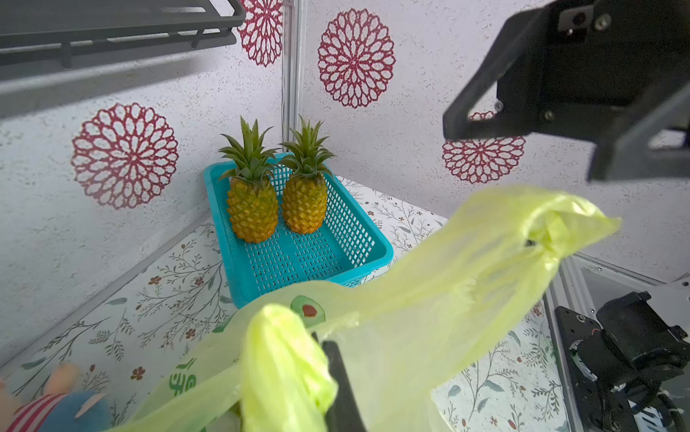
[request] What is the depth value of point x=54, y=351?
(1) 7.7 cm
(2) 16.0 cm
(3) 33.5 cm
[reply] (3) 33.5 cm
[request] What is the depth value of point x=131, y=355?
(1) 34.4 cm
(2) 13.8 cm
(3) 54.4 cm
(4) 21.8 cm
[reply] (1) 34.4 cm
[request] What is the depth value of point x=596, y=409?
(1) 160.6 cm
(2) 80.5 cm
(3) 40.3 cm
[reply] (3) 40.3 cm
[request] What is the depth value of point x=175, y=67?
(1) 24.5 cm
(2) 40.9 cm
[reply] (2) 40.9 cm
